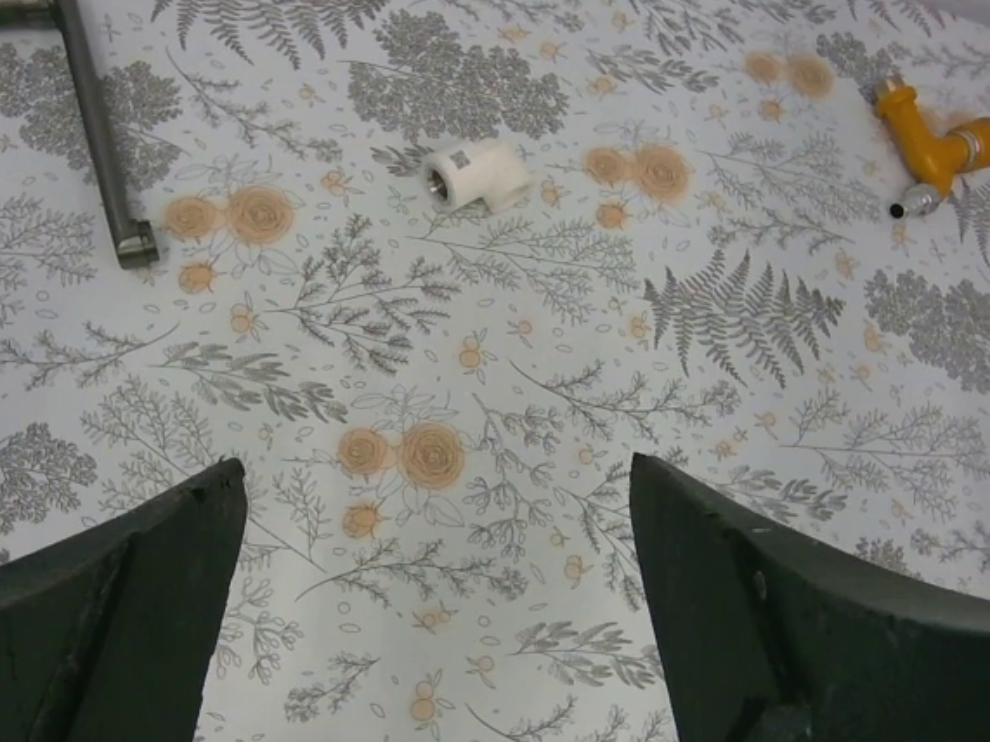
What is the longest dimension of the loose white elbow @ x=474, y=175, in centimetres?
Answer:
6.2
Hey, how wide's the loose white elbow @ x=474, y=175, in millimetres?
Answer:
41
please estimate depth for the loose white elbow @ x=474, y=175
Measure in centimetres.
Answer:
41.4
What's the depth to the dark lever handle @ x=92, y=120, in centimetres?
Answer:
38.8
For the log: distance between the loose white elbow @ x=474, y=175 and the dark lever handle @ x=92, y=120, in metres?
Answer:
0.224
